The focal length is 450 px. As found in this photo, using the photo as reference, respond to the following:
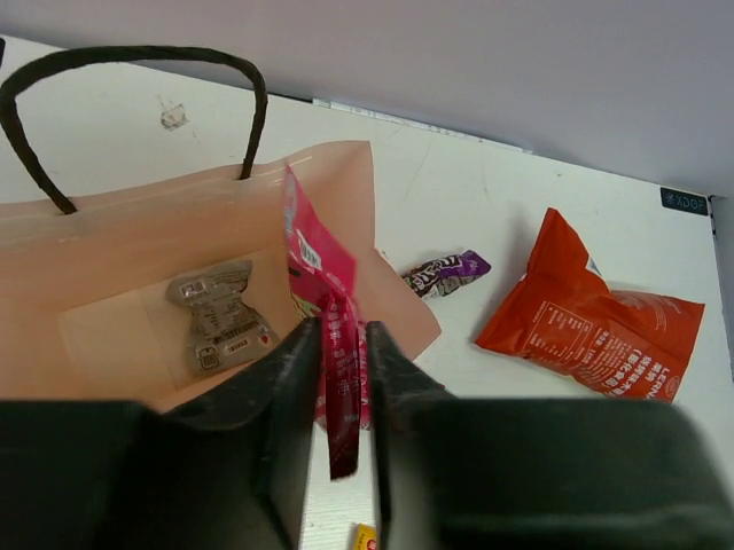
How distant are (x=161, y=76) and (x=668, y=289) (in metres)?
0.74

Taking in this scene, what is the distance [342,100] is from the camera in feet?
1.75

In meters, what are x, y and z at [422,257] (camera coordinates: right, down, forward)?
(0.076, -0.026, 0.536)

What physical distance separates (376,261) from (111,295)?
11.28 inches

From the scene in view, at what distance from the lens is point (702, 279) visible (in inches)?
27.66

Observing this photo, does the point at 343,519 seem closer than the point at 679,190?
Yes

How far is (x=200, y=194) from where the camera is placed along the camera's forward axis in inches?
8.50

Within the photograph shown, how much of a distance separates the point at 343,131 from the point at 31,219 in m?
0.40

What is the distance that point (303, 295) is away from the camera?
0.15 metres

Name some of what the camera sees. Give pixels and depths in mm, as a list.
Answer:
- silver packet (218, 315): 419 mm
- pink packet (325, 269): 151 mm

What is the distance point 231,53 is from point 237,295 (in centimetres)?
24.9

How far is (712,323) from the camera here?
0.69 meters

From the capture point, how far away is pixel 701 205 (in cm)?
73.6

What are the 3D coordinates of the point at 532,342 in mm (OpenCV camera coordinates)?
(196, 71, 506)

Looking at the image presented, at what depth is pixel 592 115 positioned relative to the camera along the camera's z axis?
0.54 metres

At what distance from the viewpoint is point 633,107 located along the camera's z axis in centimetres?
52.0

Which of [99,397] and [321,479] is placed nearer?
[99,397]
